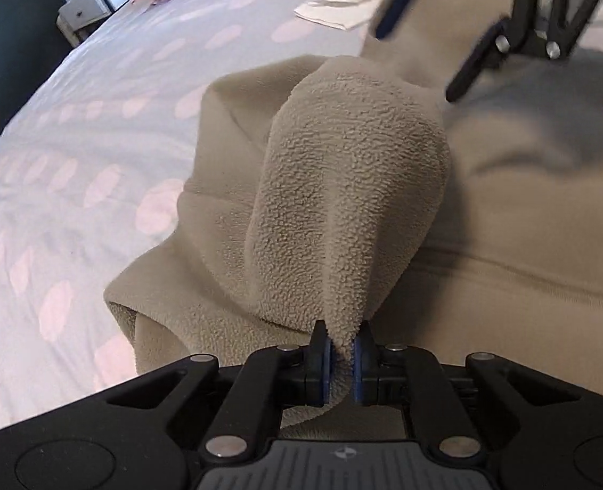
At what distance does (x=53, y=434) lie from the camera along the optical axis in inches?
2.31

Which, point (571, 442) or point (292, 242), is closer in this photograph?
point (571, 442)

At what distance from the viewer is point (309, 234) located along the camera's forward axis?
0.16 meters

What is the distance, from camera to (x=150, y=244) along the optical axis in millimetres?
387

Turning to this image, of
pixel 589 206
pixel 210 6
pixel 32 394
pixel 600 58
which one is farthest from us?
pixel 210 6

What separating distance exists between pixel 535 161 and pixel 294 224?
0.22 metres

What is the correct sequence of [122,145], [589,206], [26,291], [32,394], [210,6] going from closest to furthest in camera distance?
[589,206] → [32,394] → [26,291] → [122,145] → [210,6]

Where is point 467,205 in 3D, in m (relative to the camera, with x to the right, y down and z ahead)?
(0.118, -0.028, 0.264)

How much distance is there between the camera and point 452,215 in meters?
0.26

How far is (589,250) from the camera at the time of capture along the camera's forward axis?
216mm

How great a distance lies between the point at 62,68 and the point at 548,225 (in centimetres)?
138.3

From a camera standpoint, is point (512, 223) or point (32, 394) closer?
point (512, 223)

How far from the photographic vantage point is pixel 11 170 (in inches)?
28.51

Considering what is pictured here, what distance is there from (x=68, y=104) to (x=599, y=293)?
39.70 inches

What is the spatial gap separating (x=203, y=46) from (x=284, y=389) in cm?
68.1

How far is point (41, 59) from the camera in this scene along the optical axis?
169.0cm

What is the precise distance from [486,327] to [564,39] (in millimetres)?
170

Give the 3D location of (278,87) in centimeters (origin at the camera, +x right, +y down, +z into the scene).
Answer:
(-1.9, -11.9, 28.6)

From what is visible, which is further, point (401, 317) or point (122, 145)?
point (122, 145)

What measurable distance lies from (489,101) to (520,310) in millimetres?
194

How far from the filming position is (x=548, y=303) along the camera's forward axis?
210 millimetres

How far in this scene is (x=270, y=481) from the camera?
54mm

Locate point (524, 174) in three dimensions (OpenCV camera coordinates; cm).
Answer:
(16.7, -5.3, 26.2)
